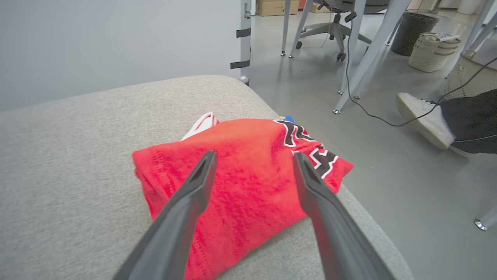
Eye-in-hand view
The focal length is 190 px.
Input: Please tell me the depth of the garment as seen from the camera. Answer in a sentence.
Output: The camera's distance to the garment comes out to 16.8 cm.
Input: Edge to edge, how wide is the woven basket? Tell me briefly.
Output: Width-wise, the woven basket comes in at 27.0 cm.
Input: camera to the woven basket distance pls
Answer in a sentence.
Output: The range from the camera to the woven basket is 148.8 cm.
